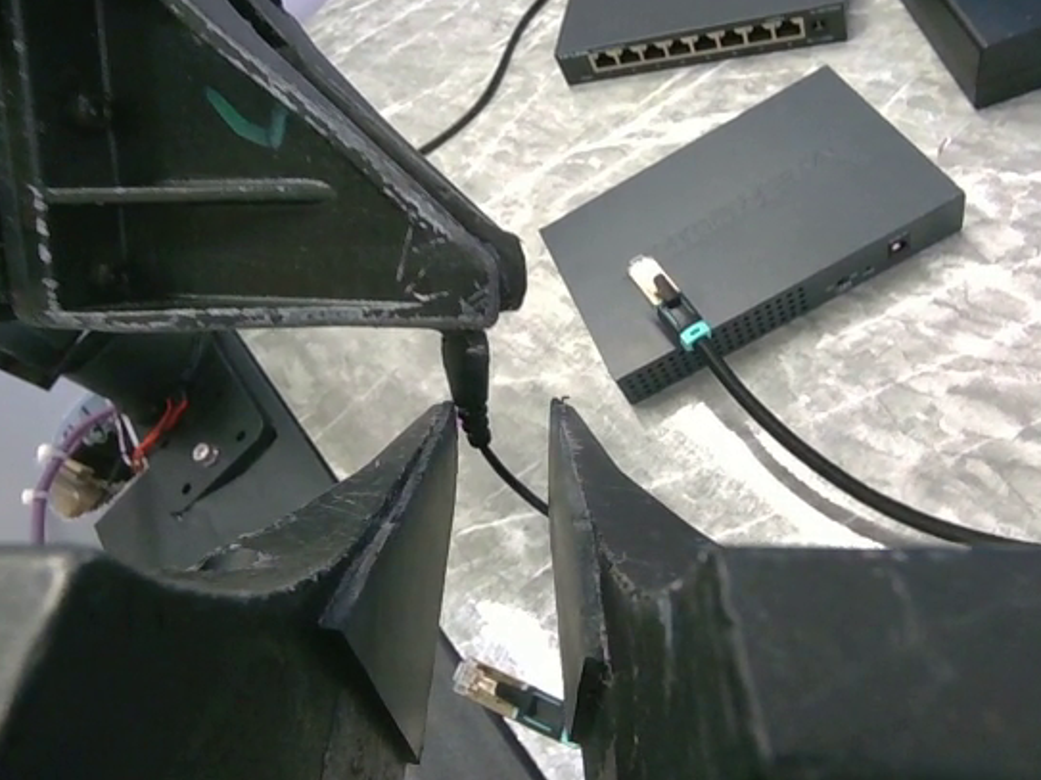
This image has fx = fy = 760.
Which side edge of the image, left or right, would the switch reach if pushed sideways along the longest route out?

Left

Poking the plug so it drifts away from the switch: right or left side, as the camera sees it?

Right

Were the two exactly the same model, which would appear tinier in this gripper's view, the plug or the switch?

The switch

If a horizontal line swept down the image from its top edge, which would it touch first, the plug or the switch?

The switch

